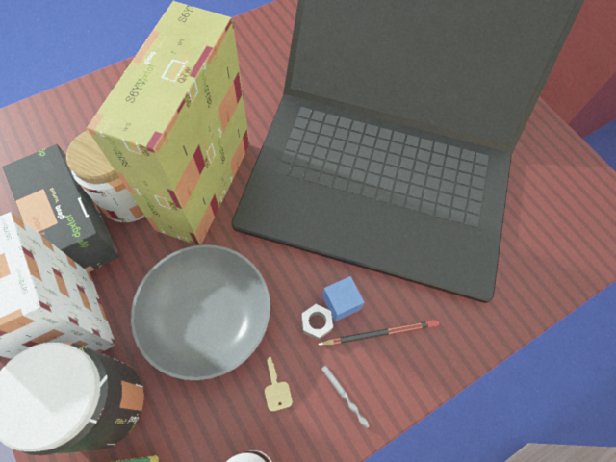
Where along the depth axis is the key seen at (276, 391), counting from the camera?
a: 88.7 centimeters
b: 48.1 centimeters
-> b
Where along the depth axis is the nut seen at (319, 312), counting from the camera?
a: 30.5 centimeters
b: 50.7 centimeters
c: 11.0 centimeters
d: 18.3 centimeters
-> b
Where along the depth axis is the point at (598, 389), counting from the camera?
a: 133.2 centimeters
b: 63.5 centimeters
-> a
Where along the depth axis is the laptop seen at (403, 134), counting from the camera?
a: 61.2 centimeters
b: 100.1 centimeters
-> a
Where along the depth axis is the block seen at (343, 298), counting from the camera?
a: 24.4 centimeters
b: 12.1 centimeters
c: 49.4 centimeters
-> c
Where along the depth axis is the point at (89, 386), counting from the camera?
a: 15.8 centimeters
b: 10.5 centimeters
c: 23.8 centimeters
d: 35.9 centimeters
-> d
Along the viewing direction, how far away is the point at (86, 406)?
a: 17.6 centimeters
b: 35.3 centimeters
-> b
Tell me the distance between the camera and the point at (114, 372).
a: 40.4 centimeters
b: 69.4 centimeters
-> a
